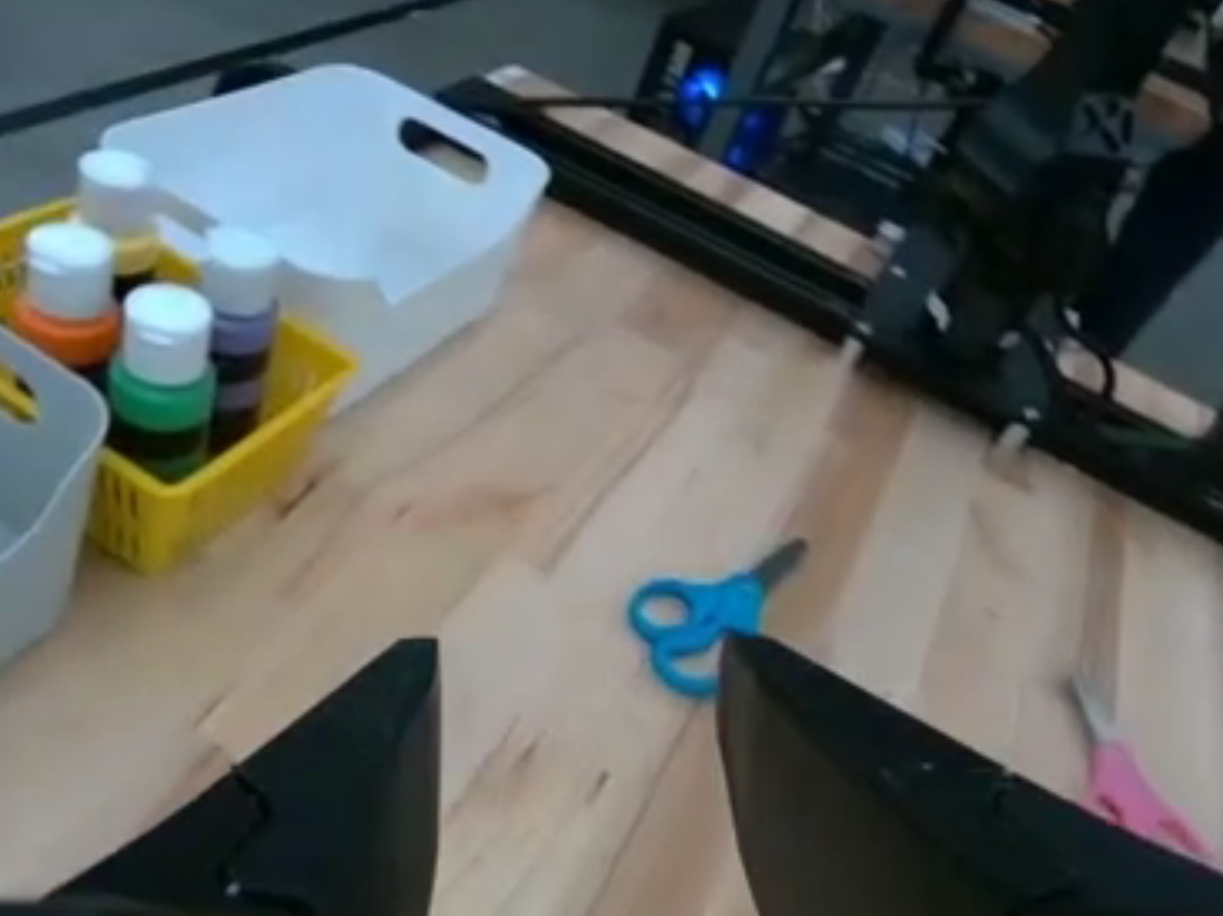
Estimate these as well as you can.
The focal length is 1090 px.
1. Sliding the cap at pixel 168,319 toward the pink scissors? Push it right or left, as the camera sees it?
Right
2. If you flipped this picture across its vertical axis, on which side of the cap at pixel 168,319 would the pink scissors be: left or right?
Left
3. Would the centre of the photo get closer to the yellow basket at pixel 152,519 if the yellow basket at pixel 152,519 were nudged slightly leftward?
No
